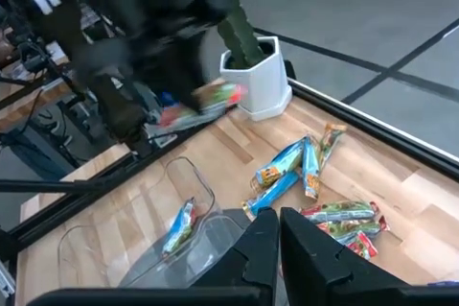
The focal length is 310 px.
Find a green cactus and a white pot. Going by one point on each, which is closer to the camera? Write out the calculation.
Green cactus: pixel (235, 30), depth ≈ 60.2 cm
White pot: pixel (265, 101), depth ≈ 68.6 cm
Comparison: 60.2 < 68.6
Answer: green cactus
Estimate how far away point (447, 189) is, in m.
0.456
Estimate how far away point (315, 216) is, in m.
0.471
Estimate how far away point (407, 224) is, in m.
0.441
